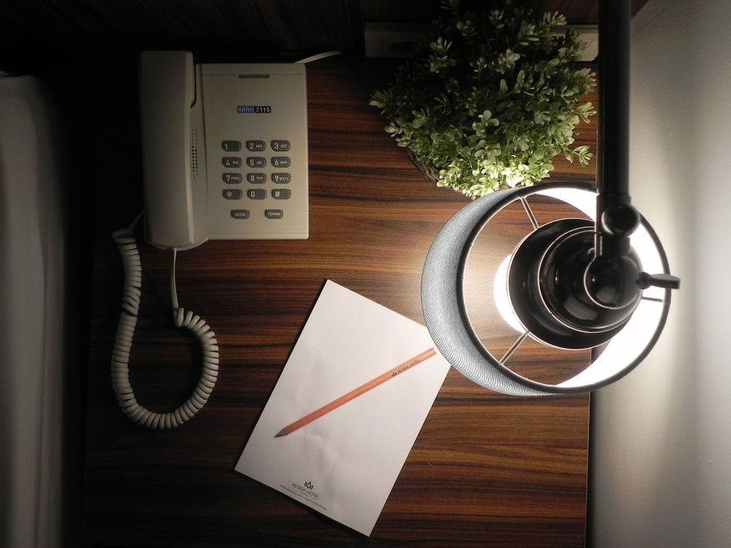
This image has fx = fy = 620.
Estimate the pencil near 356,392's real width, not how big it looks in the image.
0.8 centimetres

Let me know the depth of the hotel stationery paper.
[A] 108.4 centimetres [B] 183.8 centimetres [C] 64.0 centimetres
C

How wide is the hotel stationery paper from the gripper's point of view?
[A] 134.6 centimetres [B] 15.3 centimetres [C] 65.2 centimetres [D] 31.6 centimetres
B

What's the white telephone near 210,185's width?
[A] 16.9 centimetres [B] 8.0 centimetres
A

Quick one: is the coiled phone cord under 18 centimetres wide?
[A] Yes [B] No
A

